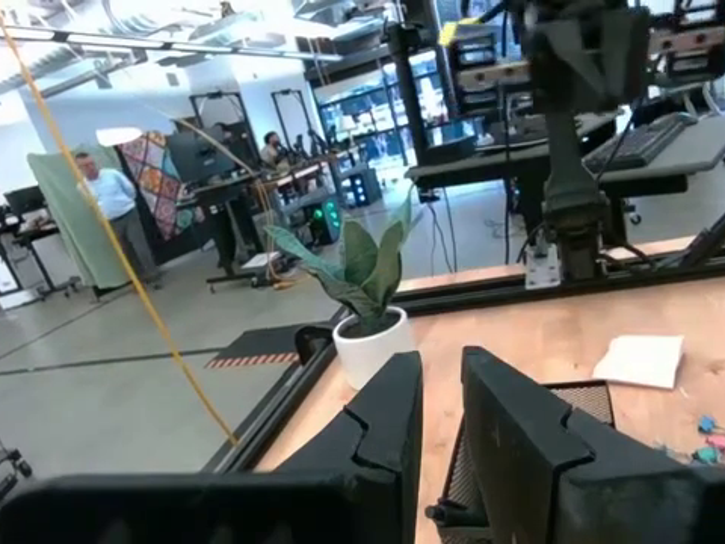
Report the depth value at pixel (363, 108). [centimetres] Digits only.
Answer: 516.0
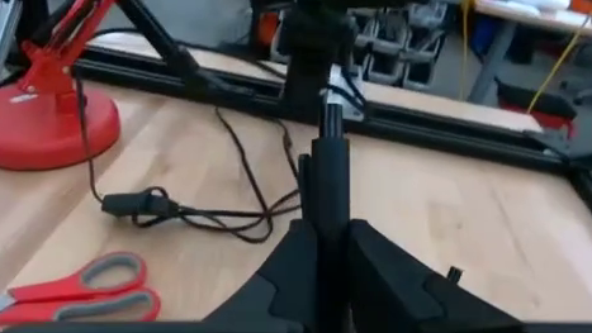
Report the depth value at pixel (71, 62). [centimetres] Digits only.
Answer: 40.0
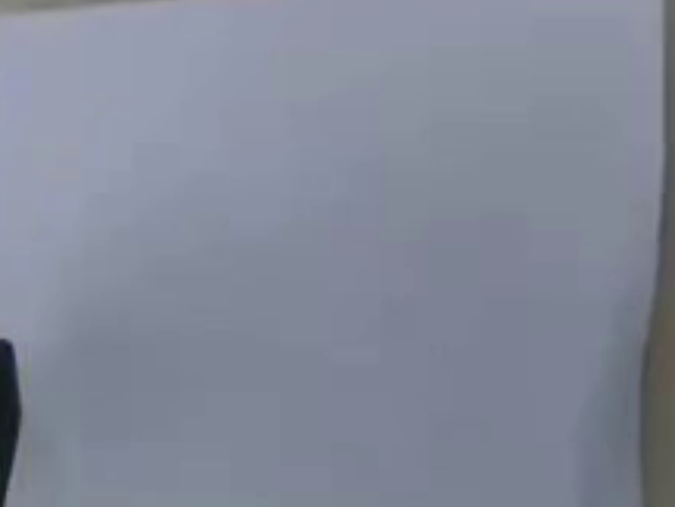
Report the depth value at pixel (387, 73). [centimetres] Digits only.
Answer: 9.7
